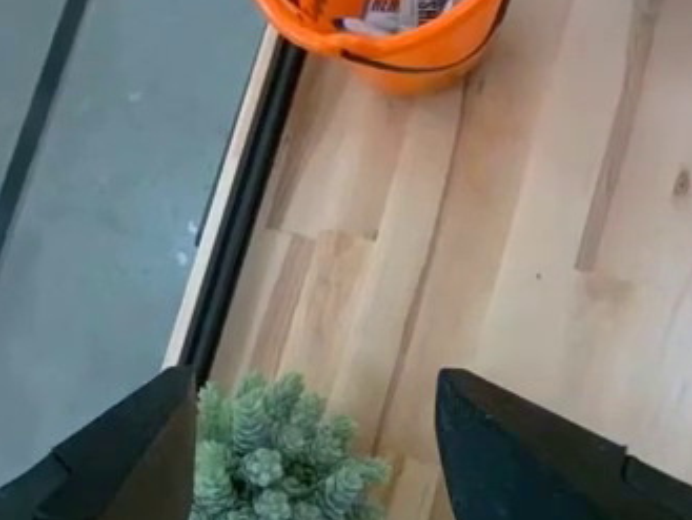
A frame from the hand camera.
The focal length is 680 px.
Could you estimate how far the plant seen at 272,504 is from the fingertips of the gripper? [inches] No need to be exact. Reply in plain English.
About 10 inches from the plant seen at 272,504.
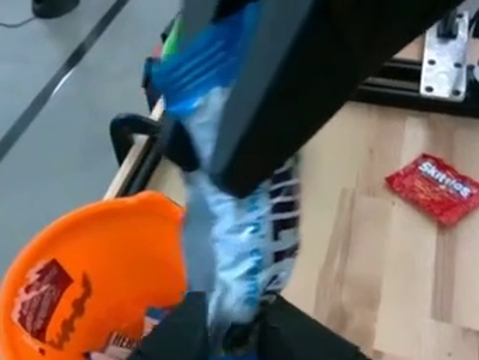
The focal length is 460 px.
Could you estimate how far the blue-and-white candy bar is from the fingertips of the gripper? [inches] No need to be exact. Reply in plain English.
About 1 inch from the blue-and-white candy bar.
